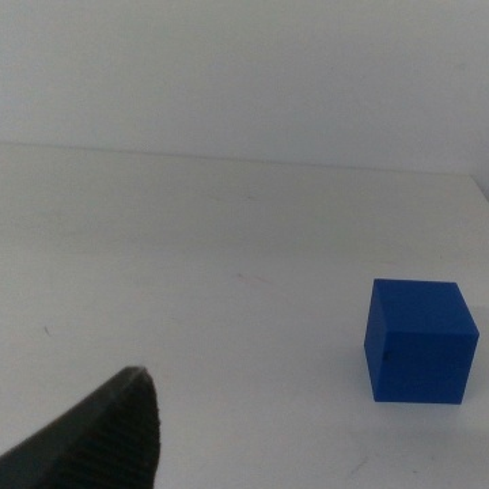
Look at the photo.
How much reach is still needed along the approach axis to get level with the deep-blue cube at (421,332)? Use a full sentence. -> Depth-wise, along the approach, the deep-blue cube at (421,332) lies in front of the fingers by 18.5 cm.
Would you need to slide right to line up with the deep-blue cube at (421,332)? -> Yes.
